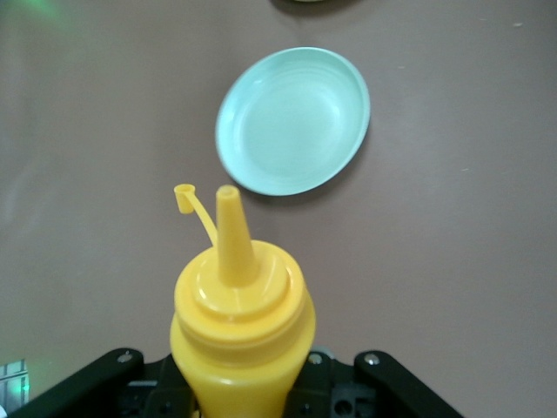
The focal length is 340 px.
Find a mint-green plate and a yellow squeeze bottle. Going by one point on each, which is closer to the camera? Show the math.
Mint-green plate: at (292, 120), depth ≈ 43.7 cm
Yellow squeeze bottle: at (239, 318), depth ≈ 9.0 cm
Depths: 9.0 < 43.7
Closer: yellow squeeze bottle
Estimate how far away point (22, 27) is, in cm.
73.3
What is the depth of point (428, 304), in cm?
34.1
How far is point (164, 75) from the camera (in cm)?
54.8
